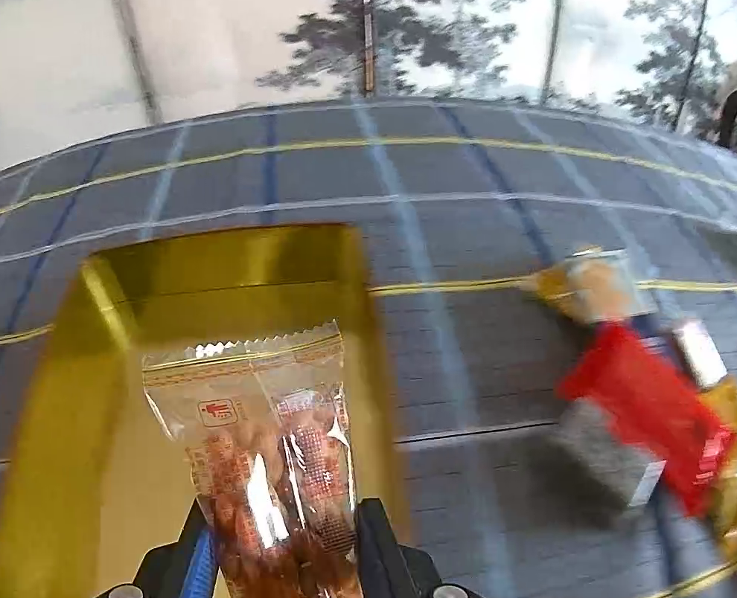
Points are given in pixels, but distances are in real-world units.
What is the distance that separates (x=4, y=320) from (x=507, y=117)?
0.581 meters

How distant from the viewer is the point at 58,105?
2.643 ft

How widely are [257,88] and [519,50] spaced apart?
63.7 centimetres

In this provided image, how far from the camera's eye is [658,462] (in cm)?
19.3

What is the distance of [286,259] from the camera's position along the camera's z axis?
0.282m

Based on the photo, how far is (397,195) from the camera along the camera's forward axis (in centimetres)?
38.3

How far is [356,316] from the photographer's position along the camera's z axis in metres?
0.281

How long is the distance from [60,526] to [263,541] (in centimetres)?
16.2

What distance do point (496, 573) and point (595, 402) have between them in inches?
3.97

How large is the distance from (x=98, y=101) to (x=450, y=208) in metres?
0.895

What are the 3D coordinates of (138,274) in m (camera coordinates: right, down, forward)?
(-0.146, -0.020, 0.269)

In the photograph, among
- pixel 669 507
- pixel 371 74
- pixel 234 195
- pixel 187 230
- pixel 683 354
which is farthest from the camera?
pixel 371 74

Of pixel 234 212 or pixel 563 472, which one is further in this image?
pixel 234 212

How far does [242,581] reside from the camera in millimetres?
91

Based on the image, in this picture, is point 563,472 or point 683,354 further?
point 683,354

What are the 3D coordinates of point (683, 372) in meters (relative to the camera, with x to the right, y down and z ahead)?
(0.206, 0.033, 0.244)

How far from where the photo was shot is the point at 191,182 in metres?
0.400

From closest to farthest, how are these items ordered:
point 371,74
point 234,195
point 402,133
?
point 234,195
point 402,133
point 371,74

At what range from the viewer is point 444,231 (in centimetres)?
35.0

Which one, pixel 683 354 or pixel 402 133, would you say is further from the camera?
pixel 402 133

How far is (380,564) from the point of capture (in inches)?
3.27

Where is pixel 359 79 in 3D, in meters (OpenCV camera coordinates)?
(0.000, -0.498, 0.951)

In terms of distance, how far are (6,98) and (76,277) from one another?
0.916 m
